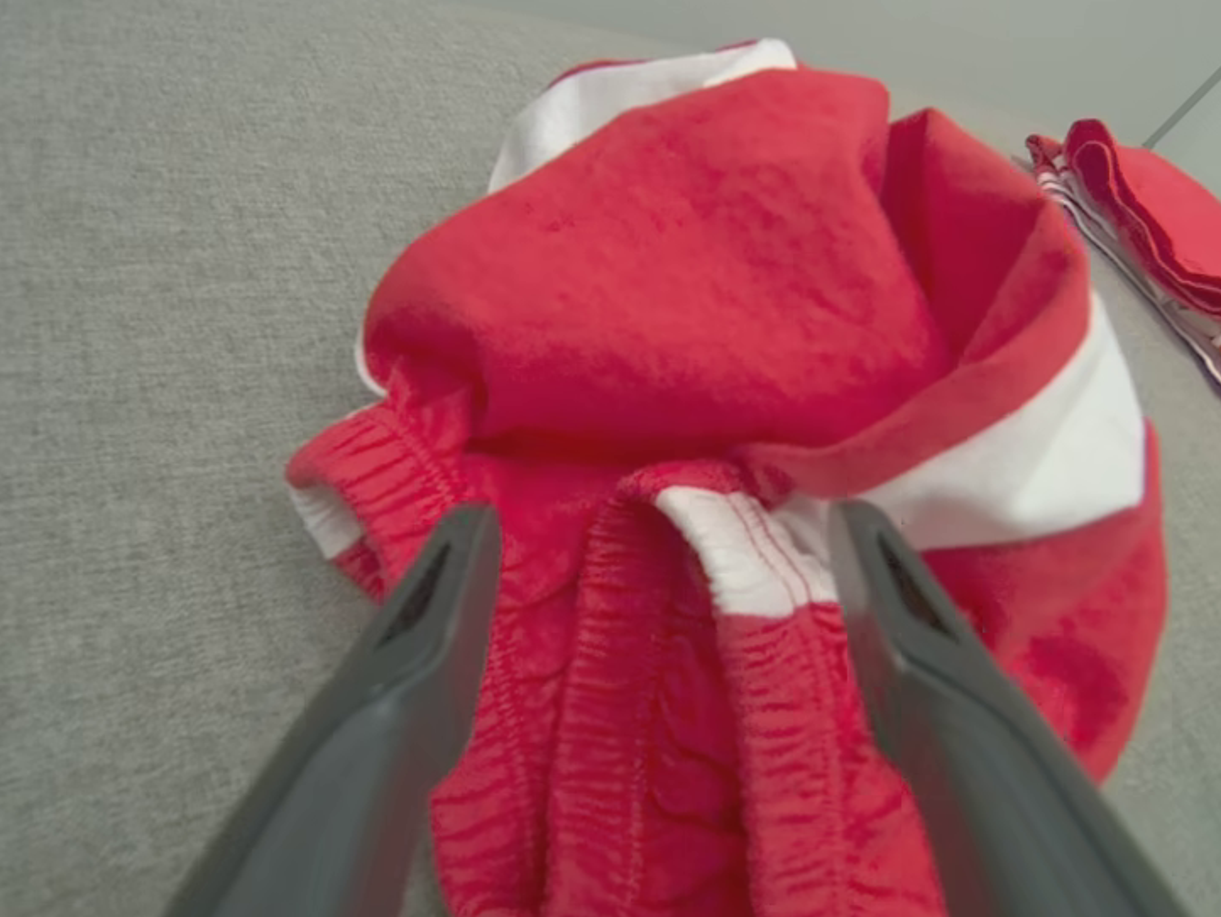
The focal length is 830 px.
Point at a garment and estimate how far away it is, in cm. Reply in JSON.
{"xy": [748, 322], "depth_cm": 13.4}
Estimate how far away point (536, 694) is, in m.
0.136
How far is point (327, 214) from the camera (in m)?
0.205
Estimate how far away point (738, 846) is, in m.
0.126
